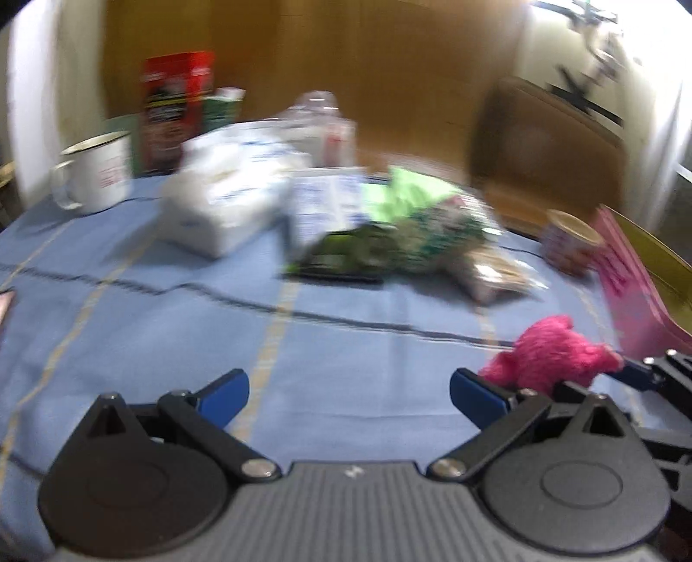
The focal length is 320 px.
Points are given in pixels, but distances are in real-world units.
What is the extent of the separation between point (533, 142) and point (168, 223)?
0.57 meters

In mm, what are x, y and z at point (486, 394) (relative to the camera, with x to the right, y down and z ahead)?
(47, 35, 104)

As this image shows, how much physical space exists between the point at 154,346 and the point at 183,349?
2.1cm

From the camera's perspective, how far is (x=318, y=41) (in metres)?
0.39

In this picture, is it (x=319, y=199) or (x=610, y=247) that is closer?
(x=319, y=199)

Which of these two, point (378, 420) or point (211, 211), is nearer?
point (378, 420)

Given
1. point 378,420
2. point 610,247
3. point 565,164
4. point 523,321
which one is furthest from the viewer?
point 565,164

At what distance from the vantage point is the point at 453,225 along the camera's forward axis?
0.26 meters

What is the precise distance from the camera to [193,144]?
214 mm

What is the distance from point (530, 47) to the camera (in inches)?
14.73

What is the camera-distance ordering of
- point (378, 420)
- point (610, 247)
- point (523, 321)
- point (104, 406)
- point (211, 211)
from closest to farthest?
1. point (104, 406)
2. point (378, 420)
3. point (211, 211)
4. point (523, 321)
5. point (610, 247)

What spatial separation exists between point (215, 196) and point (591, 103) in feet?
2.26

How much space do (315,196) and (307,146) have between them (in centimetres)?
17.5

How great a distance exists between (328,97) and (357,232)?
1.039 feet

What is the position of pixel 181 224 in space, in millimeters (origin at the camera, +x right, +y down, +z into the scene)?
(-149, -63, 246)

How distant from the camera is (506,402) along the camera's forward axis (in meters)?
0.09

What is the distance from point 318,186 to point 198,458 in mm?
272

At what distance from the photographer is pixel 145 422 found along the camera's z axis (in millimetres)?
78

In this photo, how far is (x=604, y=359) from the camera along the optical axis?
0.458 feet

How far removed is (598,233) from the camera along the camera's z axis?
14.35 inches

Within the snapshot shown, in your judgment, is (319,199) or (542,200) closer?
(319,199)

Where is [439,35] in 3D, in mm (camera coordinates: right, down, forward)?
(138, -422, 379)

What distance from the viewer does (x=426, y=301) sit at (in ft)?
0.84
